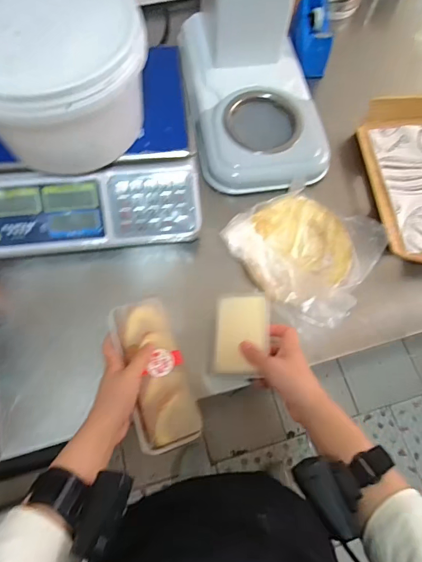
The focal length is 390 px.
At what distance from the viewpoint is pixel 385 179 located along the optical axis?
67.7 cm

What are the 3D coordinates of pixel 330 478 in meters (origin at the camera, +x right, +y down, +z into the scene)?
(0.112, 0.185, 0.380)

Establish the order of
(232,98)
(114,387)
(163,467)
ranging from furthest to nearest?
1. (163,467)
2. (232,98)
3. (114,387)

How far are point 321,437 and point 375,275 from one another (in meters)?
0.318

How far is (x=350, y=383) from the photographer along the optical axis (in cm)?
130.1

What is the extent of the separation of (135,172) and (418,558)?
1.744 ft

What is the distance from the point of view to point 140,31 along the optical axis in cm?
43.3

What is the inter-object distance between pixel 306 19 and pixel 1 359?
0.804 m

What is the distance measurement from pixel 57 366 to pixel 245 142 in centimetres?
47.3

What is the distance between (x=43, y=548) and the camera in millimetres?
349

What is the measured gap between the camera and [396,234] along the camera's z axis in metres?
0.637

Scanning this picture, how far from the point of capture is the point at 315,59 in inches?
27.99

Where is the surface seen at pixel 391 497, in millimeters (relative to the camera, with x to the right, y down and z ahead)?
(164, 195, 369)

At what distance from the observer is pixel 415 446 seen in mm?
1263

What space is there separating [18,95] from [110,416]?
365mm

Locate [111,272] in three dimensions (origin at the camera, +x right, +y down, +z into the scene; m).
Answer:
(-0.157, -0.016, 0.615)

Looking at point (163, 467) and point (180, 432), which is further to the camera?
point (163, 467)

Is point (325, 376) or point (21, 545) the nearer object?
point (21, 545)

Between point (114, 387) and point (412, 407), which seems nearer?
point (114, 387)

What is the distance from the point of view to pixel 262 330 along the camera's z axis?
0.528 meters

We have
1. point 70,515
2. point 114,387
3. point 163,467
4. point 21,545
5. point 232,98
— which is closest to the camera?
point 21,545

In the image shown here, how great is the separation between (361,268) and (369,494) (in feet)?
1.043

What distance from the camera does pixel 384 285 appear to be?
0.631m
